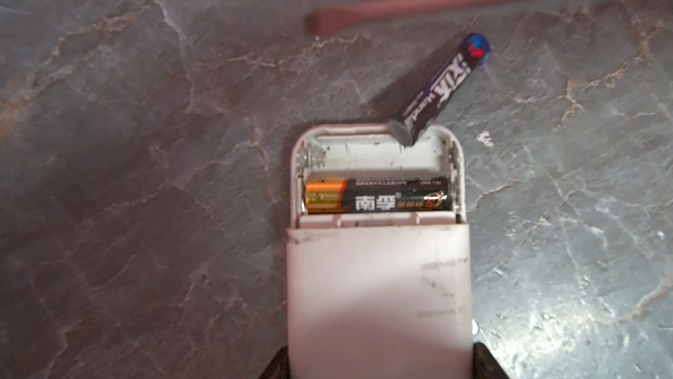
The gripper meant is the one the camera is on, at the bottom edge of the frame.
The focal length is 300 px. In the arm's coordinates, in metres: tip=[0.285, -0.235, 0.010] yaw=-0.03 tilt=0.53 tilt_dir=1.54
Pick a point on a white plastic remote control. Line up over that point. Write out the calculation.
White plastic remote control: pixel (377, 305)
Where the gripper would land: (378, 365)
Offset right in the picture ≈ 0.000 m
Offset up in the picture ≈ 0.021 m
Picture right, in the arm's axes = (cos(yaw), sin(yaw)) = (cos(-0.03), sin(-0.03)) = (1.000, -0.030)
Picture up, in the arm's axes = (-sin(yaw), cos(yaw)) = (0.030, 1.000)
Move = offset right × picture right + offset up × picture up = 0.000 × (1.000, -0.030) + 0.021 × (0.030, 1.000) = (0.001, 0.021) m
Goal = tip + move = (0.285, -0.235) + (0.001, 0.021) = (0.286, -0.214) m
Distance to move = √(0.001² + 0.021²) = 0.021 m
Lined up before the move (within 0.02 m)? 0.021 ≥ 0.02, so no
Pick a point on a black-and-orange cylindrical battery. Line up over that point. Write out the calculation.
Black-and-orange cylindrical battery: pixel (377, 201)
Where the gripper would land: (378, 365)
Offset right in the picture ≈ 0.001 m
Offset up in the picture ≈ 0.048 m
Picture right, in the arm's axes = (cos(yaw), sin(yaw)) = (cos(-0.03), sin(-0.03)) = (1.000, -0.030)
Picture up, in the arm's axes = (-sin(yaw), cos(yaw)) = (0.030, 1.000)
Move = offset right × picture right + offset up × picture up = 0.001 × (1.000, -0.030) + 0.048 × (0.030, 1.000) = (0.002, 0.048) m
Goal = tip + move = (0.285, -0.235) + (0.002, 0.048) = (0.287, -0.187) m
Distance to move = √(0.002² + 0.048²) = 0.048 m
Lined up before the move (within 0.02 m)? 0.048 ≥ 0.02, so no
